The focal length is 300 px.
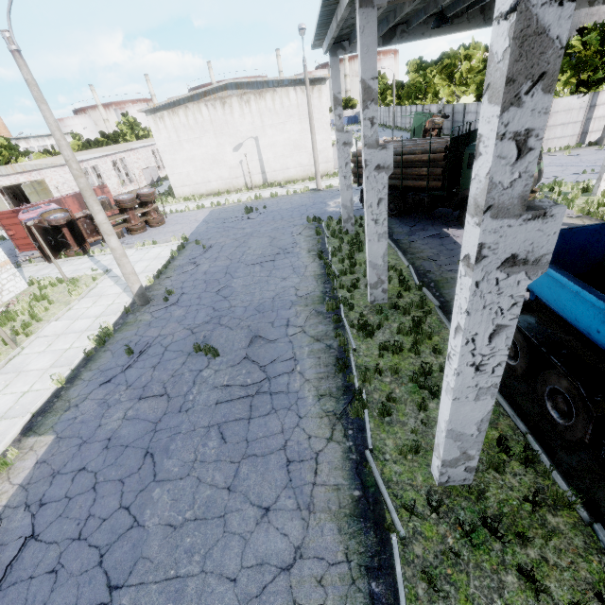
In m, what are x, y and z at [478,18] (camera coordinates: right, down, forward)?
(6.87, -11.06, 11.78)

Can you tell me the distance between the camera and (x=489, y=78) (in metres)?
2.45

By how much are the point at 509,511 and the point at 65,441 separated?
31.4ft

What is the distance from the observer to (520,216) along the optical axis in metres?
2.81

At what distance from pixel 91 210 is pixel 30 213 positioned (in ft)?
43.0

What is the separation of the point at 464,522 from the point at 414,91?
2710 inches

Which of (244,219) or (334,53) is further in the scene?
(244,219)

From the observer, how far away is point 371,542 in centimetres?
484

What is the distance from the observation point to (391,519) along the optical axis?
16.6ft

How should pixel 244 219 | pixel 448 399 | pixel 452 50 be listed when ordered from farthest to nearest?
pixel 452 50 > pixel 244 219 > pixel 448 399

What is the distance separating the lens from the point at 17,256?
22594 mm

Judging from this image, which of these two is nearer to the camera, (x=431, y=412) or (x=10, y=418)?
(x=431, y=412)

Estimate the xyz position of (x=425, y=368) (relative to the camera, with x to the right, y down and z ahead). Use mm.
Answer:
(2990, 1592, 7332)

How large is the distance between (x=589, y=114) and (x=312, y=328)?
101ft

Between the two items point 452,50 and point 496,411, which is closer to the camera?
point 496,411

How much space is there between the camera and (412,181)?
1523 centimetres

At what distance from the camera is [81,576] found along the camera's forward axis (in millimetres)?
5082

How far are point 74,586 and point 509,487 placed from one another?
748 centimetres

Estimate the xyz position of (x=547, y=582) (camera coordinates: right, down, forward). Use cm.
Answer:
(340, 389, 420)

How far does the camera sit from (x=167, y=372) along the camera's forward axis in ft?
29.8

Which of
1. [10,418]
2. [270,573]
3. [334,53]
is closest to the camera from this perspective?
[270,573]

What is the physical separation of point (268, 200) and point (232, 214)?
3670mm

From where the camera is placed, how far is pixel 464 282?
10.9ft
